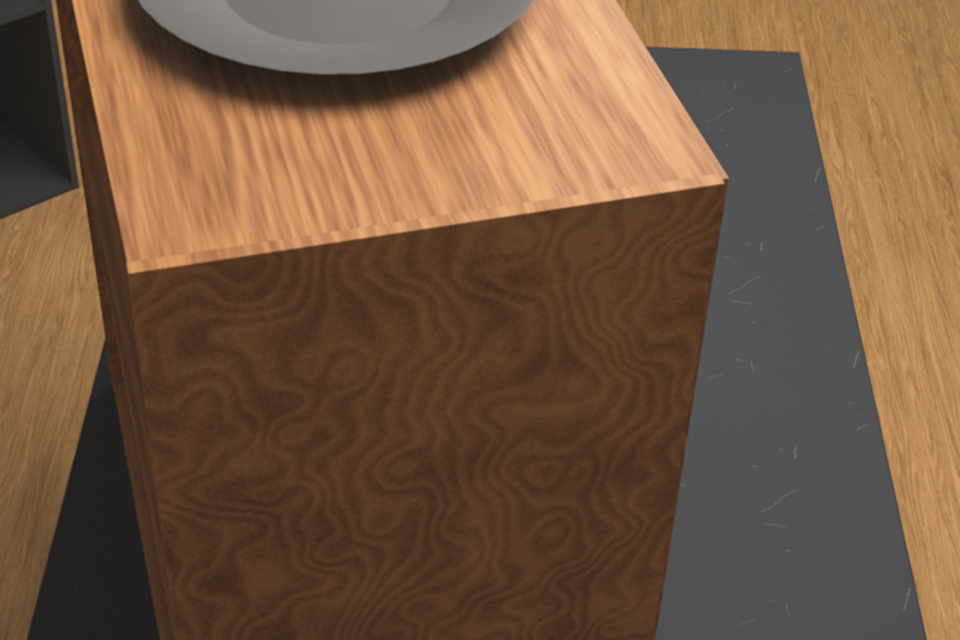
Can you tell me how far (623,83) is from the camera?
82.7 cm

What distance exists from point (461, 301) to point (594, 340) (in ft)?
0.246

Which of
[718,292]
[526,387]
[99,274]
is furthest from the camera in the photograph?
[718,292]

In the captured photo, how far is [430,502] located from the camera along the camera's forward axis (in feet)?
2.806

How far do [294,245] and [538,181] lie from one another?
0.114m

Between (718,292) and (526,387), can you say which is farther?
(718,292)

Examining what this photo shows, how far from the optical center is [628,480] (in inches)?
34.89

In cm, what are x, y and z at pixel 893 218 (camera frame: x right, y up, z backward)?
(62.7, 15.4, -266.0)

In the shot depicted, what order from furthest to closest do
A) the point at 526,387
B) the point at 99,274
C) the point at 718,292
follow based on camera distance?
the point at 718,292 → the point at 99,274 → the point at 526,387

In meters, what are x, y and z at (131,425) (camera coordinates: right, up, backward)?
(-0.279, -0.084, -1.405)

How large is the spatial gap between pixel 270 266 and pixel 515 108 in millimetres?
150

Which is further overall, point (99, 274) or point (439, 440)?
point (99, 274)

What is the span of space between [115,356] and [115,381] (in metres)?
0.027

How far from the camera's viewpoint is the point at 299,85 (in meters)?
0.817

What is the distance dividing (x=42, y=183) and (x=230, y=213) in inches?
77.91

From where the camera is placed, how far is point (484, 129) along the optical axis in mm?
796

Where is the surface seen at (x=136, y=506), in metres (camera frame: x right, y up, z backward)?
(-0.263, -0.143, -1.341)

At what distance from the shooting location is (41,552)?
2116mm

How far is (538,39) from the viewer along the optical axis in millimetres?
853

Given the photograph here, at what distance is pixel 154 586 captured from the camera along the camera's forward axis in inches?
50.52

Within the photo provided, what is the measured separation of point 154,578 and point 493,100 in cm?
61.0

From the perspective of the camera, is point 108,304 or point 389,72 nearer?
point 389,72

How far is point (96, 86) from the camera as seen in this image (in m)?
0.811
